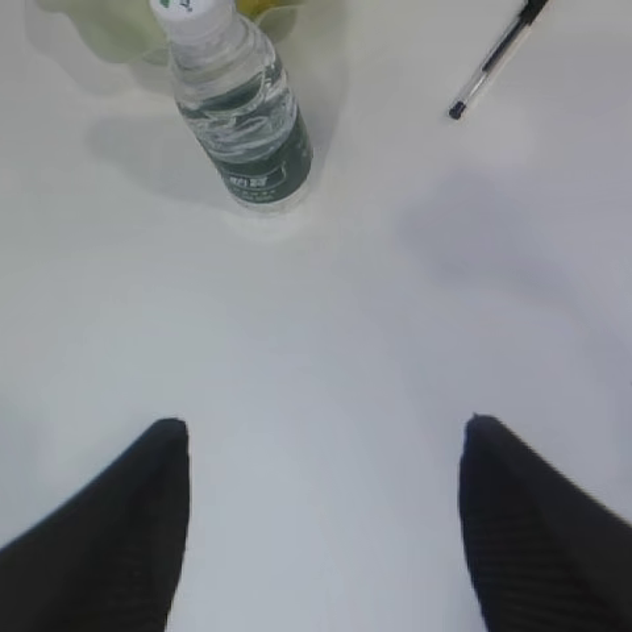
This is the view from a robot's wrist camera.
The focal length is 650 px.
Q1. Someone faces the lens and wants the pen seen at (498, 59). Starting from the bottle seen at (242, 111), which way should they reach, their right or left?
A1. left

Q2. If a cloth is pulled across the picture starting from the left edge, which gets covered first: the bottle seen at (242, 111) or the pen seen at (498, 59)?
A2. the bottle

